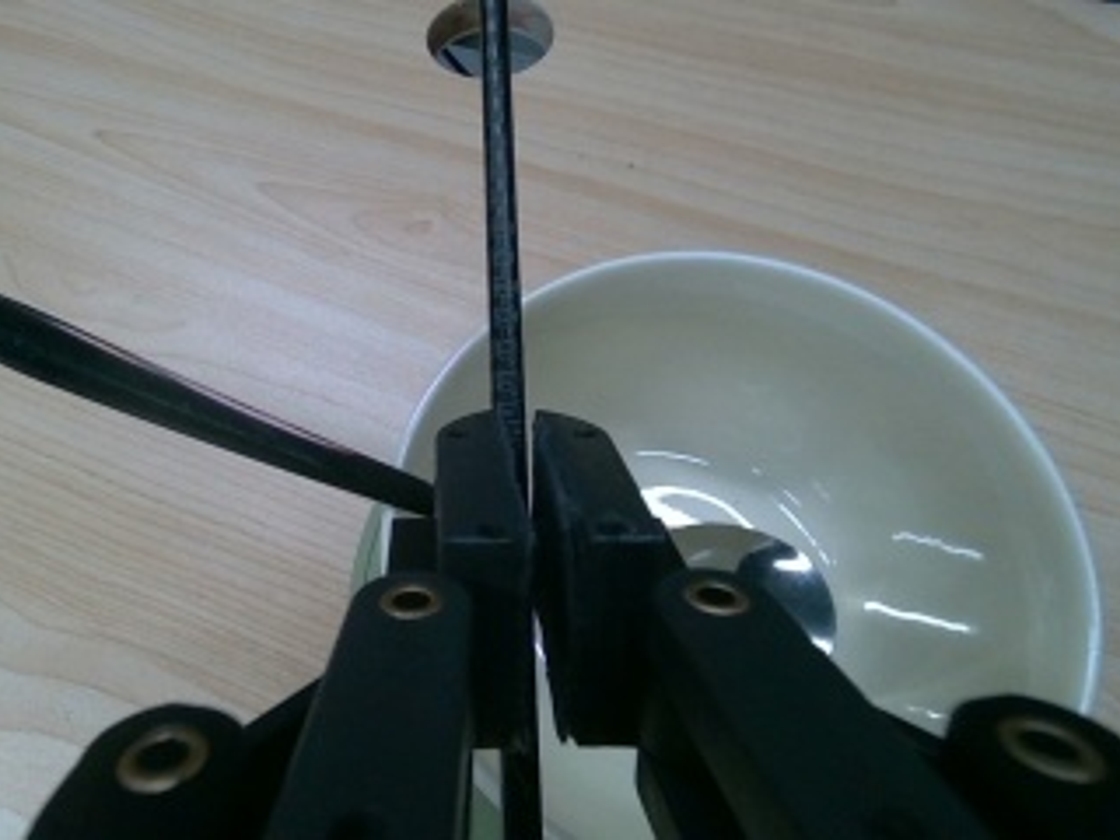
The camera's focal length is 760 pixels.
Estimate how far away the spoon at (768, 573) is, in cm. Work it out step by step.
Real size ≈ 3.6 cm
Edges: (696, 526), (834, 616)
Size in pixels = √((834 - 696)² + (616 - 526)²) = 165 px
Depth = focal length · real size / size in pixels = 760 · 3.6 / 165 = 16.6 cm
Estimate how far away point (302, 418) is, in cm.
23.0
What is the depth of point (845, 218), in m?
0.25
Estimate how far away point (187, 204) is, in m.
0.27
